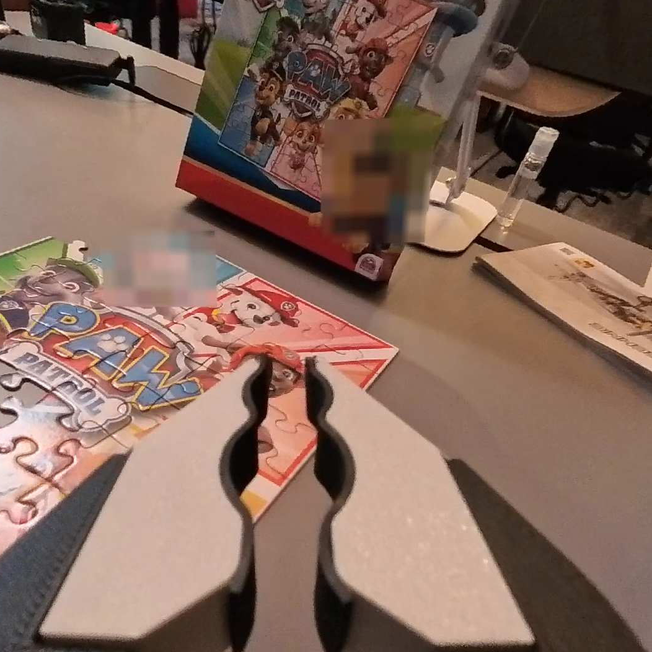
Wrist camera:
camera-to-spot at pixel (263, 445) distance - 23 centimetres.
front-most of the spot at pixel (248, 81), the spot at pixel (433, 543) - The spot at pixel (433, 543).
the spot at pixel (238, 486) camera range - 10 centimetres.
